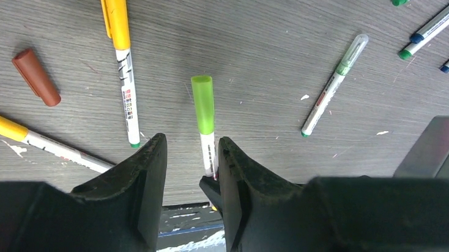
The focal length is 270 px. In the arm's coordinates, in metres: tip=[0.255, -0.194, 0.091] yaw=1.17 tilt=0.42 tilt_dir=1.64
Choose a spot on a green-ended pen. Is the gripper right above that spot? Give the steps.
Green-ended pen: at (202, 81)
Going straight down, the gripper lands at: (154, 70)
Offset right in the picture ≈ 0.013 m
Offset up in the picture ≈ 0.025 m (as if seen from straight overhead; perspective puts the point's pixel below the landing spot)
Picture right, in the arm's axes = (cos(yaw), sin(yaw)) = (cos(1.17), sin(1.17)) = (0.390, 0.921)
Picture up, in the arm's axes = (-sin(yaw), cos(yaw)) = (-0.921, 0.390)
Move = offset right · picture right + offset up · picture up = 0.013 · (0.390, 0.921) + 0.025 · (-0.921, 0.390) = (-0.018, 0.022) m
Goal = tip + move = (0.255, -0.194) + (-0.018, 0.022) = (0.237, -0.172) m
Distance to move = √((-0.018)² + 0.022²) = 0.028 m
Lined up (within 0.02 m)? 0.028 ≥ 0.02, so no
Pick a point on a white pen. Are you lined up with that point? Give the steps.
White pen: at (353, 53)
Going straight down, the gripper lands at: (154, 70)
Offset right in the picture ≈ 0.198 m
Offset up in the picture ≈ -0.017 m (as if seen from straight overhead; perspective puts the point's pixel above the landing spot)
Picture right, in the arm's axes = (cos(yaw), sin(yaw)) = (cos(1.17), sin(1.17)) = (0.390, 0.921)
Picture up, in the arm's axes = (-sin(yaw), cos(yaw)) = (-0.921, 0.390)
Move = offset right · picture right + offset up · picture up = 0.198 · (0.390, 0.921) + (-0.017) · (-0.921, 0.390) = (0.093, 0.176) m
Goal = tip + move = (0.255, -0.194) + (0.093, 0.176) = (0.348, -0.018) m
Distance to move = √(0.093² + 0.176²) = 0.199 m
Lined up (within 0.02 m)? 0.199 ≥ 0.02, so no
